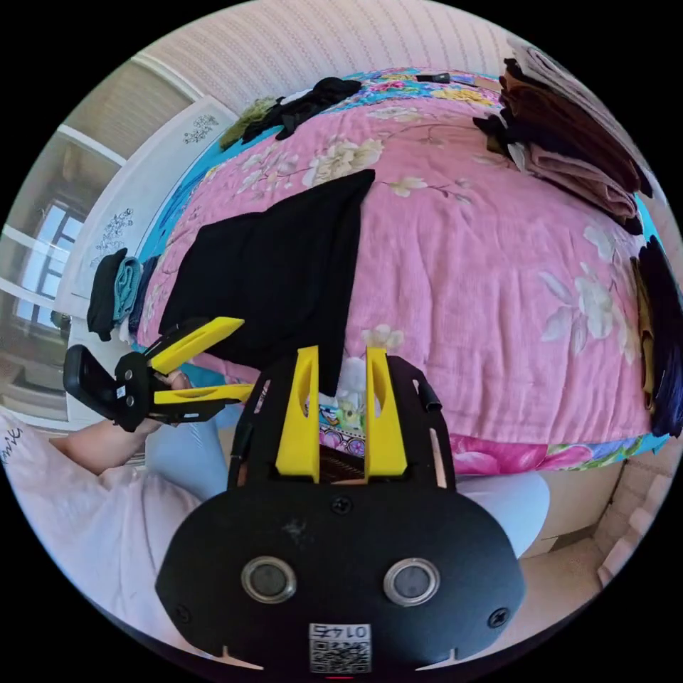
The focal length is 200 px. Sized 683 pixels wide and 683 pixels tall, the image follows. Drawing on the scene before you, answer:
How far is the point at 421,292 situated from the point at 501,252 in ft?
0.342

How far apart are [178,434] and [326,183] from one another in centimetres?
54.5

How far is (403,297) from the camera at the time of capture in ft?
0.612

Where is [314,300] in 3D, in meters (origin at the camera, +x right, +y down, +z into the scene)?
(-0.033, -0.055, 0.222)

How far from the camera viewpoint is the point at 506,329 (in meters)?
0.145

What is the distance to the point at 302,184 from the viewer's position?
30.2cm

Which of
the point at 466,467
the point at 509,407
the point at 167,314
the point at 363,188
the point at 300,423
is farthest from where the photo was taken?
the point at 167,314

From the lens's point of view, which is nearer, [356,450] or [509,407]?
[509,407]

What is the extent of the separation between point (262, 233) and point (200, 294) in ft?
0.545

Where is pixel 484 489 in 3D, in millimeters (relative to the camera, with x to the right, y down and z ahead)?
(164, 162, 158)

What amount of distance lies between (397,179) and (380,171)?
0.134 feet

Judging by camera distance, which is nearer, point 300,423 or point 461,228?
point 300,423

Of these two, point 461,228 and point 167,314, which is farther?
point 167,314

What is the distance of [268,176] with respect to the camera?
1.145ft

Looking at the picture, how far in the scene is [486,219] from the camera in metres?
0.164

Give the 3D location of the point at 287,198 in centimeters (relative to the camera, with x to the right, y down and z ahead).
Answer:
(-9.6, -26.1, 28.3)

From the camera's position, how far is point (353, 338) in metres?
0.200

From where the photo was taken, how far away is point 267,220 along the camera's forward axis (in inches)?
11.28

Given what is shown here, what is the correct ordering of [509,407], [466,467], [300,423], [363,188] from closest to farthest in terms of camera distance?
[300,423] → [509,407] → [466,467] → [363,188]

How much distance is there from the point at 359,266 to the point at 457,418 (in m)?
0.187

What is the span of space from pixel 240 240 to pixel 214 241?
0.328 ft

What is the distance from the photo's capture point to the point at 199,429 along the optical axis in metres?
0.345

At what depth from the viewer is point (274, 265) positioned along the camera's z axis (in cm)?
25.7
